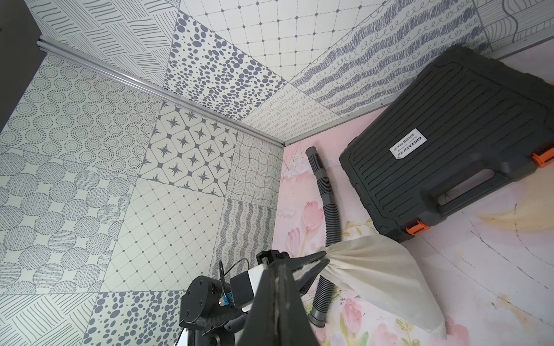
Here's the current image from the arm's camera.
From the camera, how far is the point at [411, 203] (cm)? Round it.
Depth: 42 cm.
How far away from the viewer does the point at [48, 202] sit (cm)? Round it.
Looks like 58 cm.
What's the z-distance of the point at [92, 82] from the camera (cm)? Round it.
It's about 68 cm away.
Are the camera and the point at [187, 198] separated by more than 30 cm? Reply YES or NO.
YES
Tell me which of the point at [205, 282] and the point at [327, 77] is more distant from the lens.
My answer is the point at [327, 77].
From the camera, how far is the point at [125, 87] (cm)? Round it.
73 cm.
Please give distance of the point at [411, 203] from the point at [48, 202]. (Unit: cm) Round it.
approx 98 cm
